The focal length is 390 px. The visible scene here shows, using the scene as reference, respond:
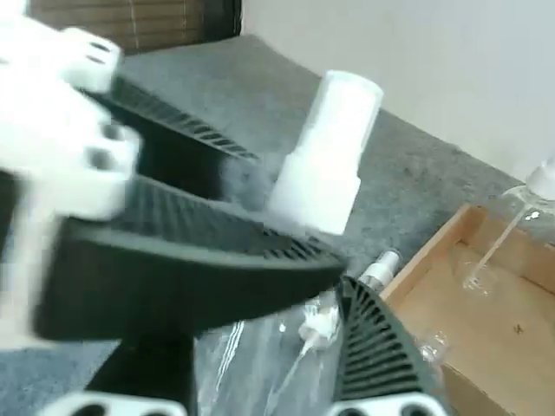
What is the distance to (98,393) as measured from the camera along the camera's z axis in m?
0.068

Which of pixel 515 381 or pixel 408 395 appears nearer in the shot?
pixel 408 395

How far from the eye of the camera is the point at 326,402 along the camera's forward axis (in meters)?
0.242

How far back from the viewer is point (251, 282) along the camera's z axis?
0.268ft

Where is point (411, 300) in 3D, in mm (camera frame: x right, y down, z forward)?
(95, 71, 301)

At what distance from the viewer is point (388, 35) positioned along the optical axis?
1.596 ft

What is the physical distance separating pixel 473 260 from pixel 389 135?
20.4cm

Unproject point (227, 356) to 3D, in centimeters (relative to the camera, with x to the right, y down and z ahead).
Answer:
(-3.9, 9.8, 25.8)

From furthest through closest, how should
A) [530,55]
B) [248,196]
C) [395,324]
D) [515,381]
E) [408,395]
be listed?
[530,55] > [515,381] > [248,196] > [395,324] > [408,395]

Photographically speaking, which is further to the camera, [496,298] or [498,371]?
[496,298]

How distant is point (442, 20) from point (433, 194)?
0.195m

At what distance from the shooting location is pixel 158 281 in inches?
2.70

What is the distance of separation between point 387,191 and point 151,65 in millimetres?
402

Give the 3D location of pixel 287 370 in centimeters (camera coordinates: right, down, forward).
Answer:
(0.0, 10.5, 25.4)

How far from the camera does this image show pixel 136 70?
0.563 metres

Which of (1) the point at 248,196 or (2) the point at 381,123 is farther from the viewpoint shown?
(2) the point at 381,123

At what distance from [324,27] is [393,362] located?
55.1 cm

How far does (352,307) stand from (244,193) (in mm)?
46

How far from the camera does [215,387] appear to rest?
0.796 ft

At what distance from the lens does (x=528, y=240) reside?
0.307m

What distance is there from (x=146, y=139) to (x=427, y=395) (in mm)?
89

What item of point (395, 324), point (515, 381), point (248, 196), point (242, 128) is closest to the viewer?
point (395, 324)

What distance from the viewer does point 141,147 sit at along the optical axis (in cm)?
10.6
